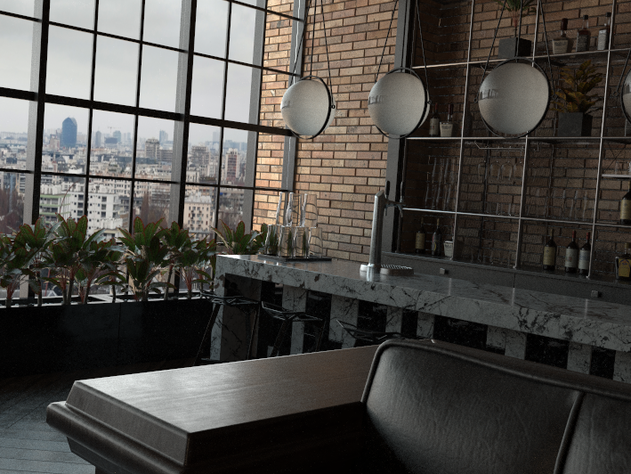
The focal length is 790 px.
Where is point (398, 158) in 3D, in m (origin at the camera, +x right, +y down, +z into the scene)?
(0.67, -0.64, 6.40)

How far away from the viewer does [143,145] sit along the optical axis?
248 inches

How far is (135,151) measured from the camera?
246 inches

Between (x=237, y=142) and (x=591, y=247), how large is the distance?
125 inches

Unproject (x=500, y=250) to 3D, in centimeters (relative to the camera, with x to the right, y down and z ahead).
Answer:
(144, 11, 611)

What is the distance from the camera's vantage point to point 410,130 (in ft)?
14.1

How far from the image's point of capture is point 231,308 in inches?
194

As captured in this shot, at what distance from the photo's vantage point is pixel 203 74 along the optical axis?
662 centimetres

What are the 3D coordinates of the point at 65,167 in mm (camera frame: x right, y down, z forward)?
(-1850, -517, 5861)

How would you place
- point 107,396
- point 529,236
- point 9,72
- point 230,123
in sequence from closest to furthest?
point 107,396 → point 9,72 → point 529,236 → point 230,123

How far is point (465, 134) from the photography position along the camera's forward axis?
6.00 m

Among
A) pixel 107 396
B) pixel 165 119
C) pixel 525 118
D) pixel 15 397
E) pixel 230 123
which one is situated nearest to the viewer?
pixel 107 396

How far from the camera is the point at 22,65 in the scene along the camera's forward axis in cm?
558

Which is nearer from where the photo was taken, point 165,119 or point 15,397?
point 15,397

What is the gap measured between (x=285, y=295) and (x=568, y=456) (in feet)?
14.1

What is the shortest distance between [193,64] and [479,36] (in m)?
2.34

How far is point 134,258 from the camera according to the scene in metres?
5.81

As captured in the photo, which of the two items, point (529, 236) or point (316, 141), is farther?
point (316, 141)

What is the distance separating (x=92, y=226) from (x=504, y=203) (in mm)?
3103

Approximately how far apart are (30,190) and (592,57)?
407 centimetres

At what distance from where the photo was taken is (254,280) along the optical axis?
16.4ft

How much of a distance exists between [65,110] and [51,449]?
2847mm

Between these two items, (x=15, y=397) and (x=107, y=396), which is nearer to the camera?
(x=107, y=396)
